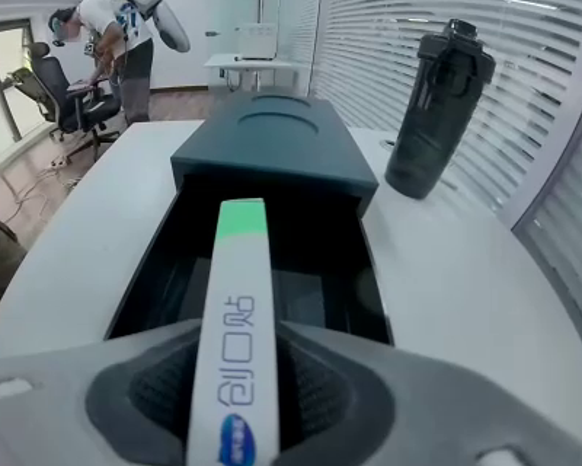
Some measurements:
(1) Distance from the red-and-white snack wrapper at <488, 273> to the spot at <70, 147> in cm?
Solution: red-and-white snack wrapper not found
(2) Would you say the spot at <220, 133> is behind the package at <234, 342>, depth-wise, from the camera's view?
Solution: yes
